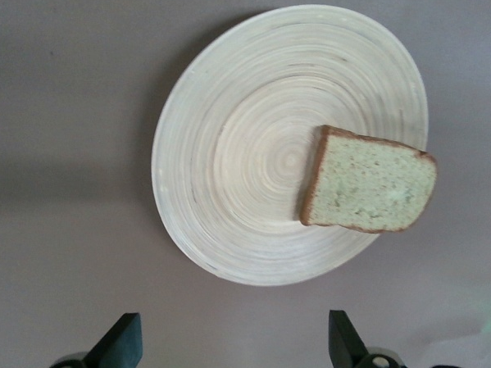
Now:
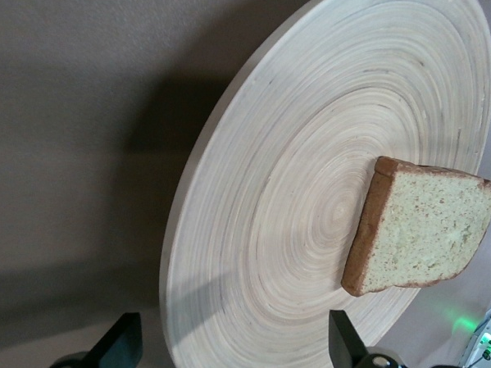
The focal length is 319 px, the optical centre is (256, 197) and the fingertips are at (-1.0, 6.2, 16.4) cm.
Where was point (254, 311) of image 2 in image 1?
[220, 211]
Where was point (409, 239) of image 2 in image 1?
[348, 189]
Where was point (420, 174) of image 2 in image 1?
[351, 139]
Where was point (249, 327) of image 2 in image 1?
[216, 220]
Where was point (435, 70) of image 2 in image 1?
[359, 64]
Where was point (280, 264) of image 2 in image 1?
[242, 186]
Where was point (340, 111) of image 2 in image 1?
[277, 90]
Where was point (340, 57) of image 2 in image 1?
[263, 57]
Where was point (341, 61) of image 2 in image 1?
[264, 59]
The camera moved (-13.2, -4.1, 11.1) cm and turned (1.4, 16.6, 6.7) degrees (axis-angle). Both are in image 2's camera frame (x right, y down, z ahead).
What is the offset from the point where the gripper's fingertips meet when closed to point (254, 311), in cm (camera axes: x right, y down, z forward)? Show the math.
Same point in image 1: (220, 211)
Lens distortion: small
Corrected for the turn = (220, 211) rotated by (-1.4, -16.6, -6.7) degrees = (123, 230)
Shift in x = 123 - 254 = -131 px
Pixels from centre = 123 - 256 = -133 px
Depth = (focal length × move right - pixels from centre × move ahead) / shift = (319 × (-13.2) - (-133) × 11.1) / (-131) = (-4210.8 - (-1476.3)) / (-131) = -2734.5 / (-131) = 20.9 cm
Right of the camera = (x - centre x) × depth / focal length = (254 - 256) × 20.9 / 319 = -0.1 cm
Down from the camera = (y - centre y) × depth / focal length = (311 - 197) × 20.9 / 319 = 7.5 cm
Offset = (right, down, depth) - fingertips = (-0.1, 7.5, 20.9) - (-1.0, 6.2, 16.4) = (0.9, 1.3, 4.5) cm
Is that point where the fingertips would close? no
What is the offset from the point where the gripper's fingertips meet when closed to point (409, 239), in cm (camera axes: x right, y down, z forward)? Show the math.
Same point in image 1: (348, 189)
Lens distortion: small
Corrected for the turn = (348, 189) rotated by (-1.4, -16.6, -6.7) degrees = (252, 192)
Shift in x = 252 - 409 = -157 px
Pixels from centre = 252 - 256 = -4 px
Depth = (focal length × move right - pixels from centre × move ahead) / shift = (319 × (-13.2) - (-4) × 11.1) / (-157) = (-4210.8 - (-44.4)) / (-157) = -4166.4 / (-157) = 26.5 cm
Right of the camera = (x - centre x) × depth / focal length = (409 - 256) × 26.5 / 319 = 12.7 cm
Down from the camera = (y - centre y) × depth / focal length = (239 - 197) × 26.5 / 319 = 3.5 cm
Offset = (right, down, depth) - fingertips = (12.7, 3.5, 26.5) - (-1.0, 6.2, 16.4) = (13.7, -2.7, 10.1) cm
Is that point where the fingertips would close? no
